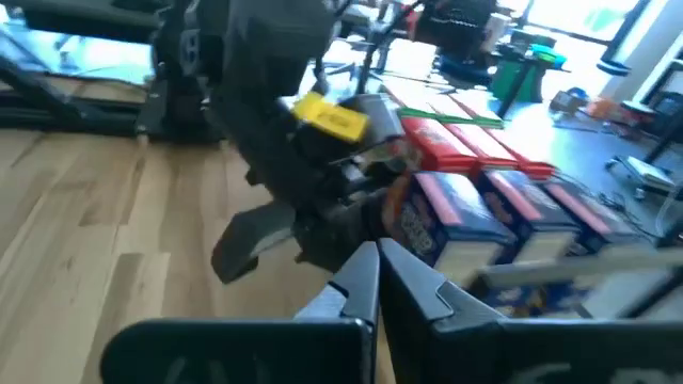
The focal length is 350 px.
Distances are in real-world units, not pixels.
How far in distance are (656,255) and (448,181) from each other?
132 mm

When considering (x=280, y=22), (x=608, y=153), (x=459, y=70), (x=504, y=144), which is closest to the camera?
(x=280, y=22)

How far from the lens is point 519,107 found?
4049 mm

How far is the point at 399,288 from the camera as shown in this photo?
0.254 ft

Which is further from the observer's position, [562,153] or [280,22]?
[562,153]

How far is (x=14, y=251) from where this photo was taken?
0.306 metres

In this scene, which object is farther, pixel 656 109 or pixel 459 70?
pixel 656 109

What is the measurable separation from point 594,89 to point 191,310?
17.166ft

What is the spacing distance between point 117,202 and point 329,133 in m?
0.294

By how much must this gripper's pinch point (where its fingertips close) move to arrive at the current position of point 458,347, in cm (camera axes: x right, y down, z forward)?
(0.5, 0.3, -6.1)

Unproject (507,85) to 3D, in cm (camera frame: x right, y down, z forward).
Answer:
(153.0, -101.9, 330.7)

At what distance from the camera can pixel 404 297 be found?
0.239ft

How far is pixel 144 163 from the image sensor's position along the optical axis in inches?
17.53

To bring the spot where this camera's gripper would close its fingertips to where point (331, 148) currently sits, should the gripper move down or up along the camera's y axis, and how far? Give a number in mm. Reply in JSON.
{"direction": "up", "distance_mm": 47}

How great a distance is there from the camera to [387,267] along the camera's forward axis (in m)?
0.085

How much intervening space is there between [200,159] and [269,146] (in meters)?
0.281

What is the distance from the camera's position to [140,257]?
1.089 ft

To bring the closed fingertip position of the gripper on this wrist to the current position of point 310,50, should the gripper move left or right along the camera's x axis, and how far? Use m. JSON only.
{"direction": "left", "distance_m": 0.034}

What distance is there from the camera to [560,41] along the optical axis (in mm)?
4028

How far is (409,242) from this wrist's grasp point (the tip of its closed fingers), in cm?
13.9

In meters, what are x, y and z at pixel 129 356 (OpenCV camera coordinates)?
(-0.023, 0.017, 0.036)

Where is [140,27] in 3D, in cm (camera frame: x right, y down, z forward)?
(-44.0, -34.9, 72.5)

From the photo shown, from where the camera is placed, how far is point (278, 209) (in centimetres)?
19.5

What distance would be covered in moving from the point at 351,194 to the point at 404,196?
1.54 inches

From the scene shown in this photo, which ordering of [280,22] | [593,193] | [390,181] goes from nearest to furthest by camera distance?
1. [280,22]
2. [390,181]
3. [593,193]

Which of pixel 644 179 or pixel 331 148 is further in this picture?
pixel 644 179

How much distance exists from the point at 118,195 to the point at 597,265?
1.461 feet
